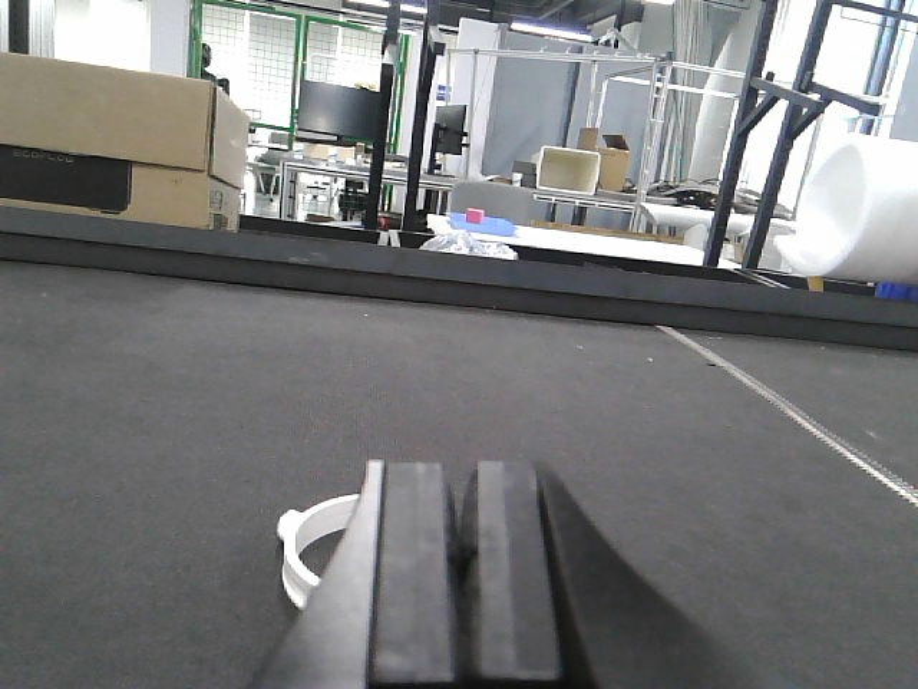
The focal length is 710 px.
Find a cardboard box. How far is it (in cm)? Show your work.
Pixel: (96, 139)
Opposite edges: (110, 214), (127, 70)
Size in pixels = √((127 − 110)² + (214 − 70)²) = 145 px
Physical size ≈ 20.5 cm
Depth = focal length × physical size ÷ size in pixels = 710 × 20.5 ÷ 145 = 100.4 cm
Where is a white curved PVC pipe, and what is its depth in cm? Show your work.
Pixel: (858, 200)
Opposite edges: (845, 278), (851, 134)
Size in pixels = √((851 − 845)² + (278 − 134)²) = 144 px
Physical size ≈ 32.0 cm
Depth = focal length × physical size ÷ size in pixels = 710 × 32.0 ÷ 144 = 157.8 cm
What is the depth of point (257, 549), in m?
0.430
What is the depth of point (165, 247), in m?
1.048
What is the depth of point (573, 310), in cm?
112.7
